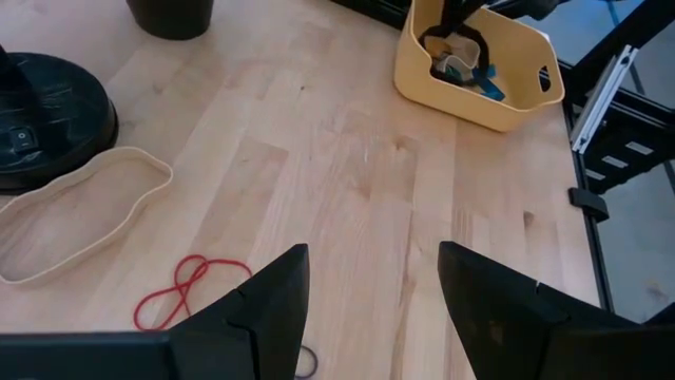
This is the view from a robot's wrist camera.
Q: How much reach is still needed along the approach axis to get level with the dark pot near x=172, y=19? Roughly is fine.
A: About 30 cm.
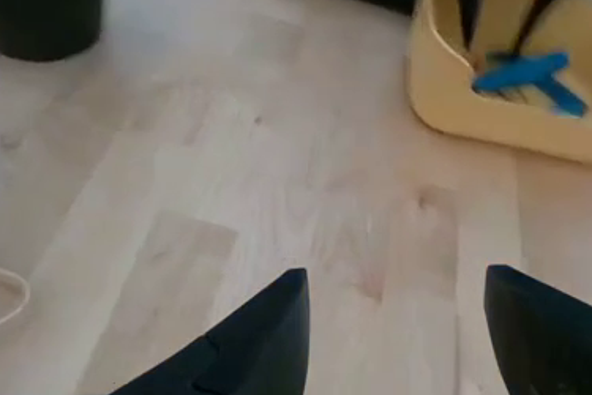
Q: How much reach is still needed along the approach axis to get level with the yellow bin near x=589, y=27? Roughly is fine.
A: About 38 cm.
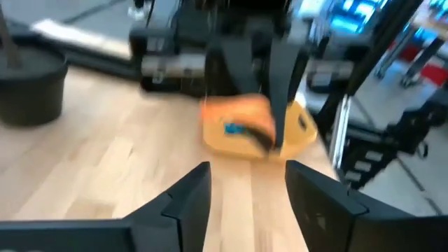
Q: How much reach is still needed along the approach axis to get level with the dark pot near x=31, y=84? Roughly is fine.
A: About 19 cm.
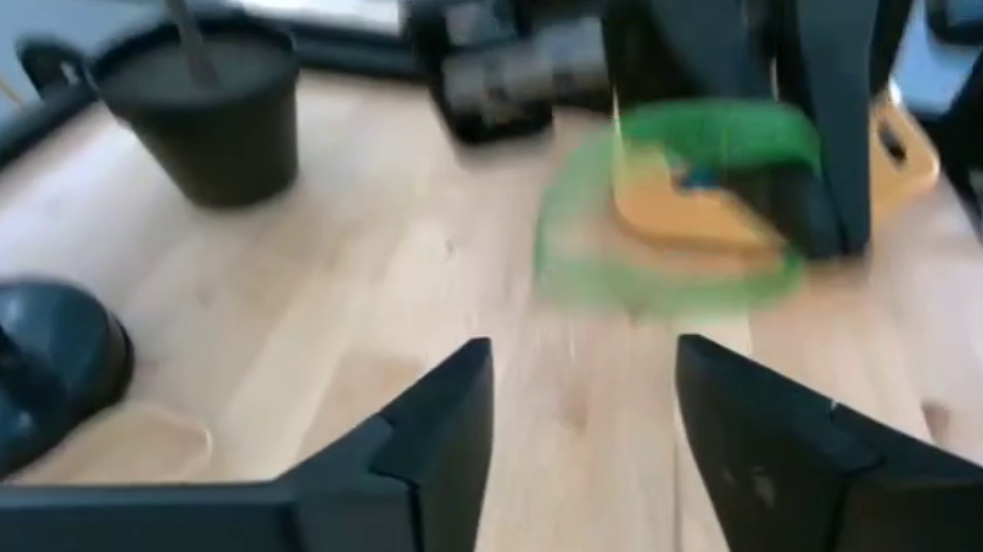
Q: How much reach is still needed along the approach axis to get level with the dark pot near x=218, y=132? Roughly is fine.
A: About 25 cm.
